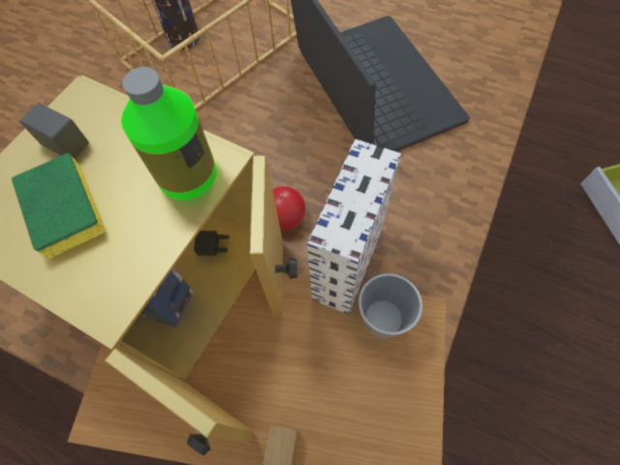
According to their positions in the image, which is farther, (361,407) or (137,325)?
(137,325)

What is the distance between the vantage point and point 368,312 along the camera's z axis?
2.183 ft

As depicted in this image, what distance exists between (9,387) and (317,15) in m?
1.243

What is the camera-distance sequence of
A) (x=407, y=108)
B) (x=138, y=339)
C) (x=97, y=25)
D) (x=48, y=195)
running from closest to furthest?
(x=48, y=195), (x=138, y=339), (x=407, y=108), (x=97, y=25)

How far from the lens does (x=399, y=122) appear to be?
805mm

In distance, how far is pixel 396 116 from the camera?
2.666 ft

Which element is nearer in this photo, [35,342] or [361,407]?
[361,407]

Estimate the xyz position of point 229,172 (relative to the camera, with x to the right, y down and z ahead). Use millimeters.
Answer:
(-89, -66, 499)

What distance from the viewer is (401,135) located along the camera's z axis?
0.793 metres

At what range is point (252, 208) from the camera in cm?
47.8

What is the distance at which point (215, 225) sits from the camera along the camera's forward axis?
0.734 meters

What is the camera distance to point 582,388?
118.5cm

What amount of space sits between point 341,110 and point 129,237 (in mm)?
471

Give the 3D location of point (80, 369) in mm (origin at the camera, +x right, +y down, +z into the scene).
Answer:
(-328, 196, 646)

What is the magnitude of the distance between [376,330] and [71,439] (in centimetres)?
43.4

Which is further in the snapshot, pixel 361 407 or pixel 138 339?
pixel 138 339

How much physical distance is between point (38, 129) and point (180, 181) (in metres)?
0.170

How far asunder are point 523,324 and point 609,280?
0.301 m

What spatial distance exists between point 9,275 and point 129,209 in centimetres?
13.1

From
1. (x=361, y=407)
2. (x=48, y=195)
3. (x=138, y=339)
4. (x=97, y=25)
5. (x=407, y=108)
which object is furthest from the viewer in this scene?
(x=97, y=25)

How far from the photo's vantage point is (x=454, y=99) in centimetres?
82.6

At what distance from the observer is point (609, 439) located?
3.714ft

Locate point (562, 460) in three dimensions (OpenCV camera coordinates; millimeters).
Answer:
(623, 563, 1115)
